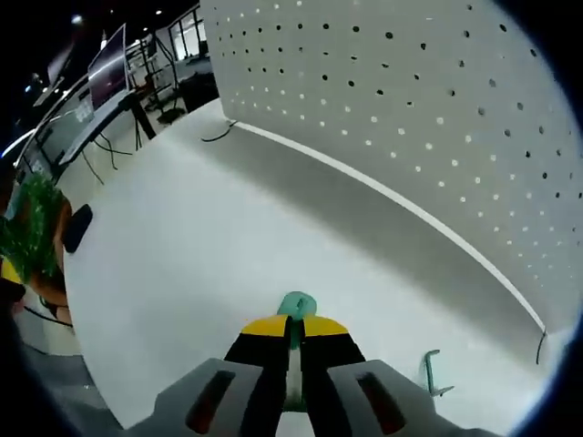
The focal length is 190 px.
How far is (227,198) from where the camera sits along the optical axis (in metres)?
0.193

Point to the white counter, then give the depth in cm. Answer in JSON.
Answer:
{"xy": [181, 264], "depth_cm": 15.5}

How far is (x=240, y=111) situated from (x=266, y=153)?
0.089 meters

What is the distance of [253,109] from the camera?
0.726ft

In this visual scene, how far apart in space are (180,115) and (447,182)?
3.116m

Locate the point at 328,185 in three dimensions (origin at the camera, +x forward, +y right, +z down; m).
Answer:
(0.196, 0.035, -0.042)

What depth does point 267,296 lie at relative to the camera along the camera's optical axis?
0.140 metres

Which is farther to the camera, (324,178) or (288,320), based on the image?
(324,178)

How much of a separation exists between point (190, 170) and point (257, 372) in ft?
0.810

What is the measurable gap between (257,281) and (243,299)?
1.8 cm

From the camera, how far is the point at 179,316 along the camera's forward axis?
130 millimetres

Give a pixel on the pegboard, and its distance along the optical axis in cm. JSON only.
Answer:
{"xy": [410, 109], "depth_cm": 10.6}

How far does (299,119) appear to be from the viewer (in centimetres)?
19.1

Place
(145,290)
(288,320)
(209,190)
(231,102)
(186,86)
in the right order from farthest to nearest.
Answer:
(186,86) → (231,102) → (209,190) → (145,290) → (288,320)

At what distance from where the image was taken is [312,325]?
8.9 centimetres

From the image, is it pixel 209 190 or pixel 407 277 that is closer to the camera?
pixel 407 277

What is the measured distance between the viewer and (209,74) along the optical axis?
155.0cm

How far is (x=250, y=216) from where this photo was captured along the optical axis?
0.180 meters

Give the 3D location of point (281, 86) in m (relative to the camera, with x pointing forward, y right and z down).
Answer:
(0.166, -0.013, -0.148)
